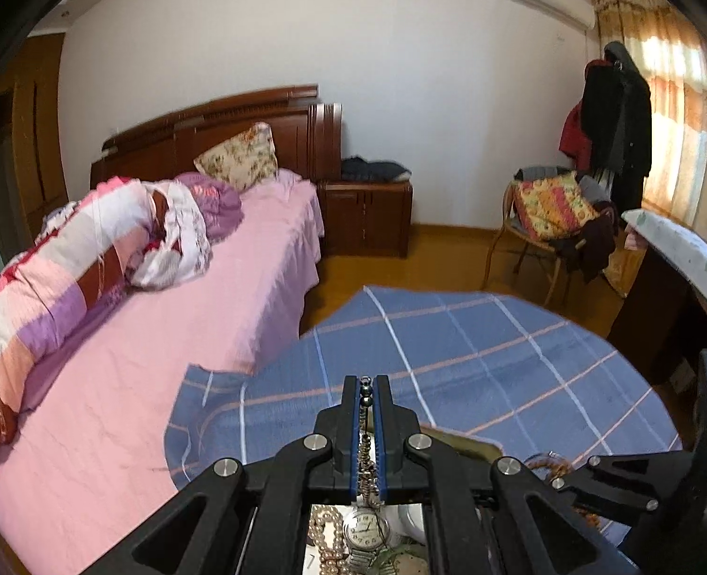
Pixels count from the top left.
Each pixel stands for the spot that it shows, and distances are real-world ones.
The Euclidean distance from the point at [410, 527] to the point at [352, 183] measures 1.62 meters.
The Euclidean distance from the point at [205, 144] to the point at [416, 397] measures 1.86 meters.
The Euclidean distance from the point at [194, 159] to the point at [220, 83] measures 0.57 meters.
In the comparison between the point at [410, 527] and the point at [220, 83], the closer to the camera is the point at [410, 527].
The point at [194, 159] lies at roughly 1.50 meters from the camera.
The estimated depth of the point at [416, 397] from the camera is 0.28 meters.
The point at [352, 183] appears at a camera distance of 1.59 meters.
The distance between the lens and the point at [531, 107] is 1.52 meters.
